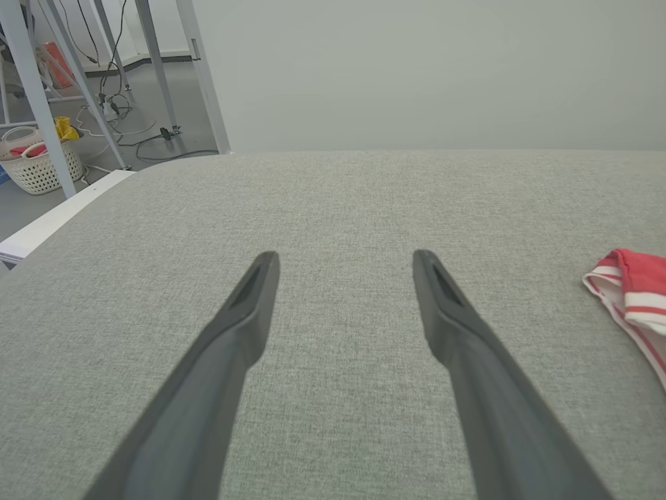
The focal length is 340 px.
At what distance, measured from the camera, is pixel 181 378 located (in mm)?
65

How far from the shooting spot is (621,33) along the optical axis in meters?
0.463

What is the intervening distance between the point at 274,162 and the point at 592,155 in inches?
14.28

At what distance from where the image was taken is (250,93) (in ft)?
2.048

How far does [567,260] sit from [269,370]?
0.211 metres

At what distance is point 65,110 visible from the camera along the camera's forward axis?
1.979m

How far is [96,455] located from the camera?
6.60 inches

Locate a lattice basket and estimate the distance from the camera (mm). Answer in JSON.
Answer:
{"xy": [38, 167], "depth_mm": 1132}

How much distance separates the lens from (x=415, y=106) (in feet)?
1.926

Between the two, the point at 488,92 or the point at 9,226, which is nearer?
the point at 488,92

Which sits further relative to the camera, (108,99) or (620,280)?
(108,99)

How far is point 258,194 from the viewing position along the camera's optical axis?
335 mm

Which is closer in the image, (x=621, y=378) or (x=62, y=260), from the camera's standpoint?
(x=621, y=378)

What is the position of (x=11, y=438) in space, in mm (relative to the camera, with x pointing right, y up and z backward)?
(-173, -102, -175)

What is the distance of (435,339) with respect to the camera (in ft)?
0.278

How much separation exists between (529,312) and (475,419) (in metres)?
0.167

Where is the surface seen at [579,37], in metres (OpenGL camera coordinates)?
(0.367, 0.316, -0.476)

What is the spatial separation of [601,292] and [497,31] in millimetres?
462
